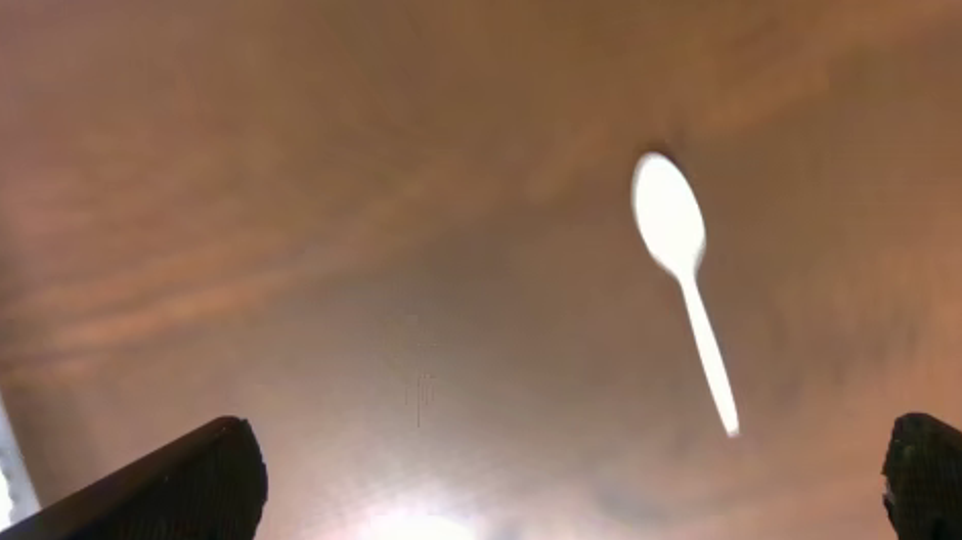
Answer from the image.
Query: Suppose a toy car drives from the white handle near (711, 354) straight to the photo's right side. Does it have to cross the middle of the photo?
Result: No.
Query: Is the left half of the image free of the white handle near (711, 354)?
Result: Yes.
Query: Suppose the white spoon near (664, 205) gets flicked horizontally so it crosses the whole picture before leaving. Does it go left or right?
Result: Left.
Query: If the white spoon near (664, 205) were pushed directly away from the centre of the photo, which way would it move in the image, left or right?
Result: Right.
